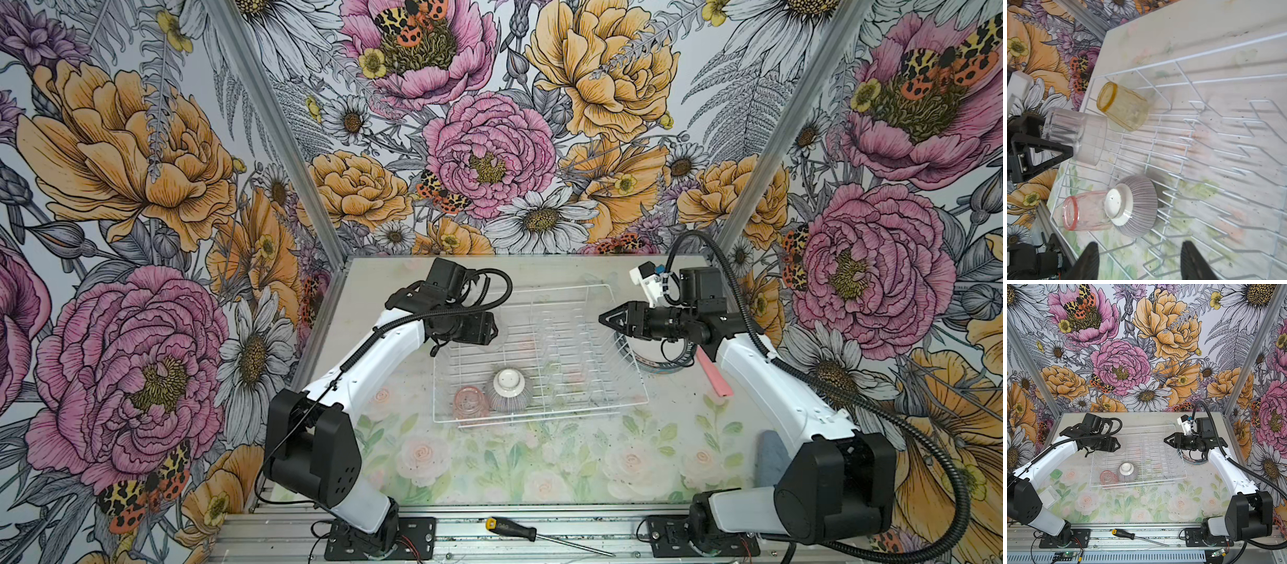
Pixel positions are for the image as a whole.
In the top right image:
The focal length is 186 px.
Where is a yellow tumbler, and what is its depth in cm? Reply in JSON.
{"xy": [1123, 106], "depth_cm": 38.3}
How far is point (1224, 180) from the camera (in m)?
0.291
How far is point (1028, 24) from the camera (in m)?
0.644
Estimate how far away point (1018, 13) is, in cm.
62.1
